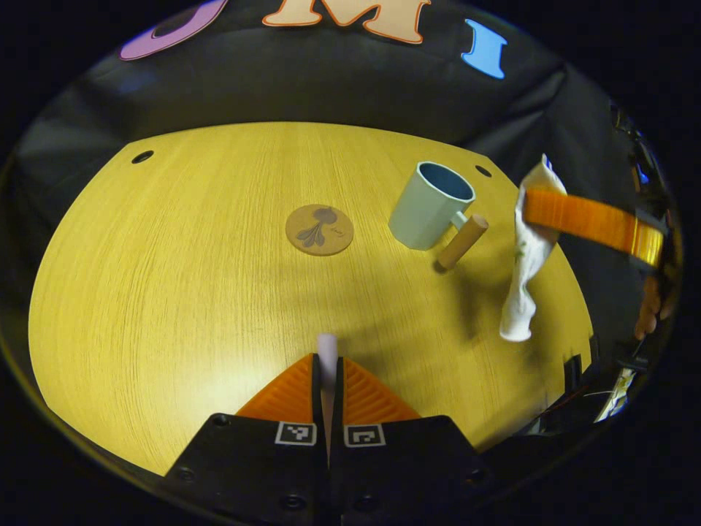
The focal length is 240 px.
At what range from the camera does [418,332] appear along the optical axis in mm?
236

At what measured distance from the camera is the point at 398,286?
0.26 m

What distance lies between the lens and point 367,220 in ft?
1.03

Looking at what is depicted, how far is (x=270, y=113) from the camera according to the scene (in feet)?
1.37

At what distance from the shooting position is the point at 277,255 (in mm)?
253

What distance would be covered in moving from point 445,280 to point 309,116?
0.51m

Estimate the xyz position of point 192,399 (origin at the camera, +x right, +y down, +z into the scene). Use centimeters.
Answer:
(-14.1, 14.2, 14.1)

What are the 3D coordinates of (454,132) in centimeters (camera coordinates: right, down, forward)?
(32.0, -44.0, 54.6)

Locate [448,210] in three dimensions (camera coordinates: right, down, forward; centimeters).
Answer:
(10.9, -6.5, 23.6)

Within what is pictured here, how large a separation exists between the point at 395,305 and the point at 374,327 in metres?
0.04

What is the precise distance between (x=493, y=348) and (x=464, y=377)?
70 millimetres

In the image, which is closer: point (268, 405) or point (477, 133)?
point (268, 405)

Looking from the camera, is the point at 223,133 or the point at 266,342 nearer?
the point at 266,342

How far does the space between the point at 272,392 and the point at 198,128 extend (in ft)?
2.06

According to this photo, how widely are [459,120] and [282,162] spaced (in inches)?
20.96

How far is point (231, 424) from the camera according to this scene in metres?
0.06

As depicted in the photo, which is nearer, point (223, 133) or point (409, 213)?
point (409, 213)

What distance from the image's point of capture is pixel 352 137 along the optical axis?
467 mm

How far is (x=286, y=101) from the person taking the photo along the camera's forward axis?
0.40m

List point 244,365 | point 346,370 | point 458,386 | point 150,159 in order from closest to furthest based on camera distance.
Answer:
point 346,370 < point 244,365 < point 458,386 < point 150,159

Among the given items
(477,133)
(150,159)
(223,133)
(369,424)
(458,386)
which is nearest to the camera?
(369,424)

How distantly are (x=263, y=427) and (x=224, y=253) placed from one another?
22.5cm

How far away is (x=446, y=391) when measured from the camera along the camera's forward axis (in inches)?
7.95
